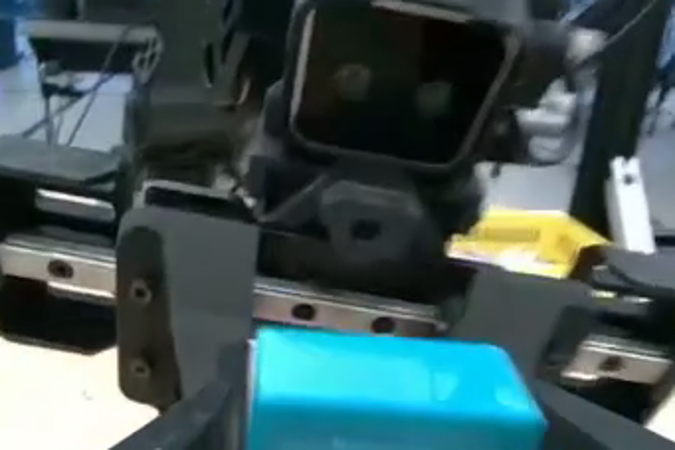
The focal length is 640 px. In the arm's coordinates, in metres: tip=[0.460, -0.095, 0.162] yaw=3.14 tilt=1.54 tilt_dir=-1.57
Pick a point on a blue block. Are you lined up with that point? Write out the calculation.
Blue block: pixel (396, 421)
Spot straight below the gripper: below the picture
Gap right in the picture ≈ 0.000 m
Gap up in the picture ≈ -0.026 m (measured parallel to the ground, though from here the point appears above the landing spot)
Picture right, in the arm's axes = (cos(yaw), sin(yaw)) = (cos(3.14), sin(3.14)) = (-1.000, 0.002)
Picture up, in the arm's axes = (-sin(yaw), cos(yaw)) = (-0.002, -1.000)
Move = gap right · picture right + gap up · picture up = 0.000 · (-1.000, 0.002) + (-0.026) · (-0.002, -1.000) = (0.000, 0.026) m
Goal = tip + move = (0.460, -0.095) + (0.000, 0.026) = (0.460, -0.069) m
Length of the move = √(0.000² + 0.026²) = 0.026 m
Lined up (within 0.02 m)? 0.026 ≥ 0.02, so no
